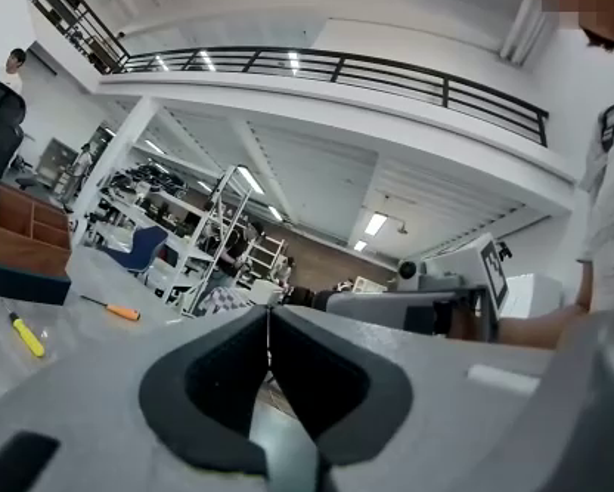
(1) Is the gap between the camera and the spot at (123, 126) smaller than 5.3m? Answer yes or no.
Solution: Yes.
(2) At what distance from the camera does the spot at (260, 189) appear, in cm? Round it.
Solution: 498cm.
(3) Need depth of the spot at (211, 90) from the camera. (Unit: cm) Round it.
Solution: 221cm.
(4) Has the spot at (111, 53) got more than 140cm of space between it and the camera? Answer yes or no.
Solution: Yes.
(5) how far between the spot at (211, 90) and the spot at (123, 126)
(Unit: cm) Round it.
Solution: 160cm.
